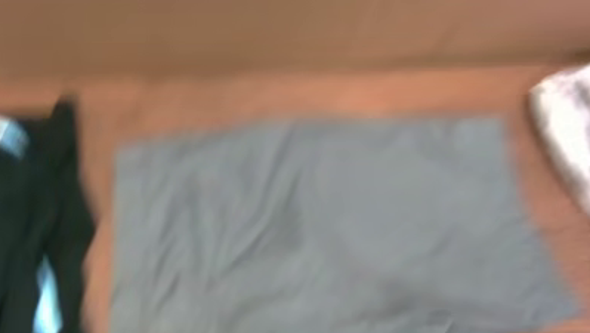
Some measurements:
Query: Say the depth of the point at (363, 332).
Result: 549 mm.
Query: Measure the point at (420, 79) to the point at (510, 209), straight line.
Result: 220 mm.
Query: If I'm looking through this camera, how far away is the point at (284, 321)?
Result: 542 mm.
